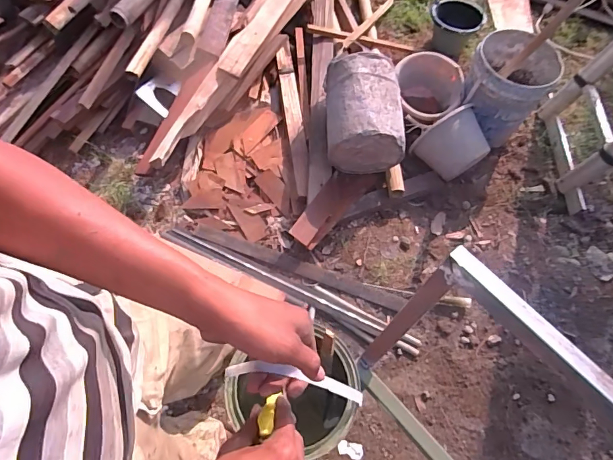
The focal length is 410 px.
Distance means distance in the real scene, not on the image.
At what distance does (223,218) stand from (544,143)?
1351 mm

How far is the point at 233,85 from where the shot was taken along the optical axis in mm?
1604

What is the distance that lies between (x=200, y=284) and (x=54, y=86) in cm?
167.8

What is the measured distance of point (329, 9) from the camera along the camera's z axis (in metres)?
1.877

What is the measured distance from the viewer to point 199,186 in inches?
60.40

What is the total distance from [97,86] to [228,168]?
1.952 ft

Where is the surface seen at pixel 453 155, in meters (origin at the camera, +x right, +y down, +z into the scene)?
(0.540, -0.276, 1.526)

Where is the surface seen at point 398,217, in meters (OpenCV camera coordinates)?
(0.345, -0.048, 1.556)

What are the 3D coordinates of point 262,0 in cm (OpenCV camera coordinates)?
(-18.9, -99.0, 179.1)

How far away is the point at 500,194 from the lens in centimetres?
162.4

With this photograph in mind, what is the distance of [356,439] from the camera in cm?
121.5

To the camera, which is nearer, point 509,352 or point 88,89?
point 509,352

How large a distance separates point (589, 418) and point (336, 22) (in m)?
1.779

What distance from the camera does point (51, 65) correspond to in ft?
5.383

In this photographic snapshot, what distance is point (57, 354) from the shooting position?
290 millimetres

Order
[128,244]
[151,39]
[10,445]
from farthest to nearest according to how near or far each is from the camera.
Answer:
[151,39] > [128,244] > [10,445]

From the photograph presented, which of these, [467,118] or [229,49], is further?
[229,49]

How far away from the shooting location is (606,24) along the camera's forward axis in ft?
6.510

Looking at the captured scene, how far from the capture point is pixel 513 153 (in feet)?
5.590

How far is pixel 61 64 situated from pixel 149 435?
1618 mm

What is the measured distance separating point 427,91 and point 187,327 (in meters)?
1.480

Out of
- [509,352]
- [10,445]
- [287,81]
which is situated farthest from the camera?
[287,81]

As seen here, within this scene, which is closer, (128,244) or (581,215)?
(128,244)
